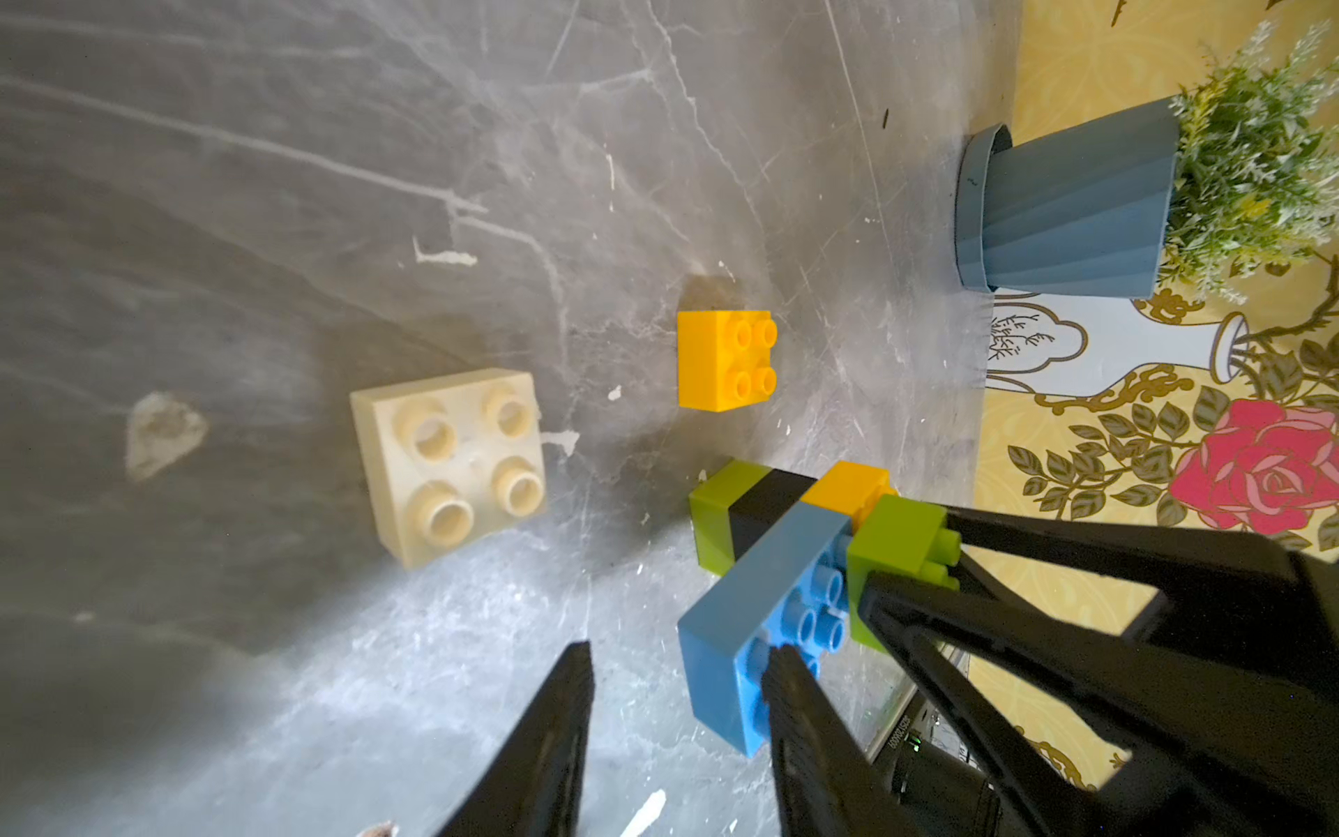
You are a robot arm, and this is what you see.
Question: Range to the blue brick located at (778, 600)? Answer in centimeters.
Answer: 12.2

Question: What's the grasp width for the yellow brick located at (727, 376)? Answer in centimeters.
Answer: 3.4

Question: Which is more close to camera, the yellow brick located at (727, 376) or the lime green brick located at (736, 478)?
Answer: yellow brick

Question: Distance between the lime green brick located at (736, 478) and the blue brick located at (778, 600) please
Answer in centimeters.
Answer: 6.5

